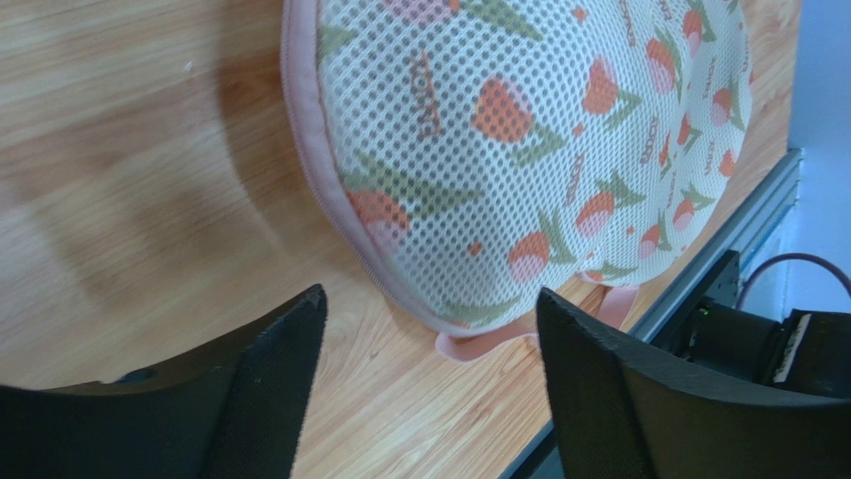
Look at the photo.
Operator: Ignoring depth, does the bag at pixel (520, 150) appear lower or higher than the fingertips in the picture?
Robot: Higher
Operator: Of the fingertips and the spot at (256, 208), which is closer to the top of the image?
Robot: The spot at (256, 208)
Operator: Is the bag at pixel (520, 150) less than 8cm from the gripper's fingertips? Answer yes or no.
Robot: Yes
